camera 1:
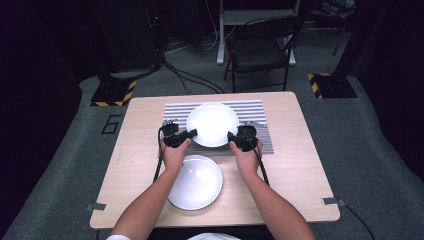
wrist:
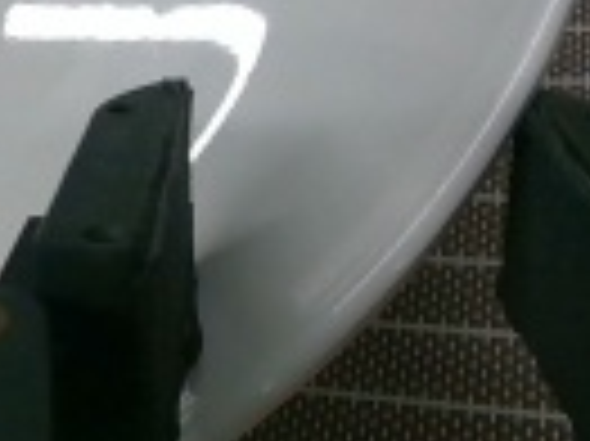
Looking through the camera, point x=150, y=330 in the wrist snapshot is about 73mm away.
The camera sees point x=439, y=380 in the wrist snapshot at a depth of 166mm.
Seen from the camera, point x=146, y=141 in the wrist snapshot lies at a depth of 86mm.
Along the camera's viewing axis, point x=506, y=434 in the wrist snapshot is 159mm out.
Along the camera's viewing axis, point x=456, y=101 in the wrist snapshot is 91mm out.
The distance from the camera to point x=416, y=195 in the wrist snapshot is 89mm.
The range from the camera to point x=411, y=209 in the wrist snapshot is 88mm.
